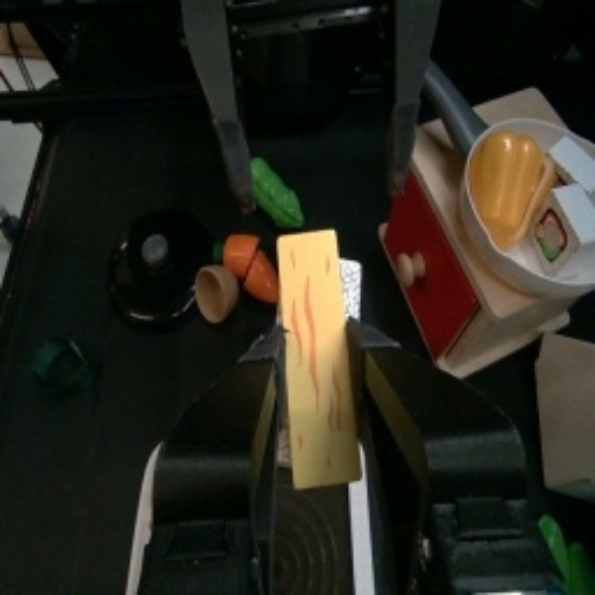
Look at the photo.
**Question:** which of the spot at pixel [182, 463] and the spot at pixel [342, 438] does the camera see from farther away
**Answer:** The spot at pixel [342, 438].

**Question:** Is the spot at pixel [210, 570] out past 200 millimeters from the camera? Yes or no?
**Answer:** No.

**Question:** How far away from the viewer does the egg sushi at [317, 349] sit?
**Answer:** 134 millimeters.

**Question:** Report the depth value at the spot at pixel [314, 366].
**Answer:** 133 millimeters.

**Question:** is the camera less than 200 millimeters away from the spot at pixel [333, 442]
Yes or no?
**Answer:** Yes.

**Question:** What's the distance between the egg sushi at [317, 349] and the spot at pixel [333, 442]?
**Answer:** 25 millimeters.

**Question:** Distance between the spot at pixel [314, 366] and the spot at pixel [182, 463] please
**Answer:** 67 millimeters.

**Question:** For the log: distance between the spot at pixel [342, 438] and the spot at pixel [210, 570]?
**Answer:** 68 millimeters.

